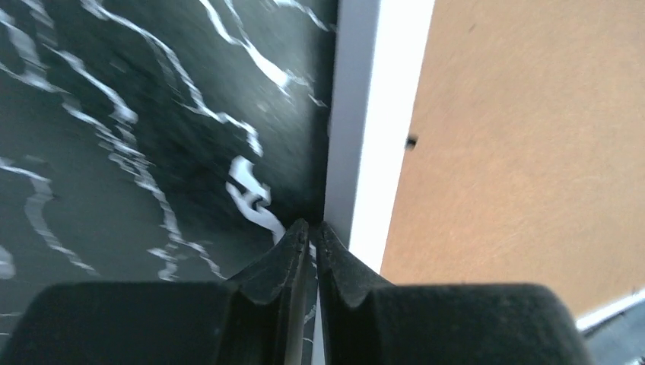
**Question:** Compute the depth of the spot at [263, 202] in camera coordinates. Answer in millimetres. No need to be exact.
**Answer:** 135 mm

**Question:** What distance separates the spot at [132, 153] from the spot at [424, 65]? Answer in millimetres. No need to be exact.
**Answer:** 113 mm

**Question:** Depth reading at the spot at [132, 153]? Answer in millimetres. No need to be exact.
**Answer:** 106 mm

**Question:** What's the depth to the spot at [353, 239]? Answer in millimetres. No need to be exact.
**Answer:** 134 mm

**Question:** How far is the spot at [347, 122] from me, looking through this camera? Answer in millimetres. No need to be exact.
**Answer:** 117 mm

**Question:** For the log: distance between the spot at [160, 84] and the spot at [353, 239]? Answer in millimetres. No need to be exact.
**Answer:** 89 mm

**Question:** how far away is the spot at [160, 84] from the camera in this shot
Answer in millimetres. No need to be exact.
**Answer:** 100 mm

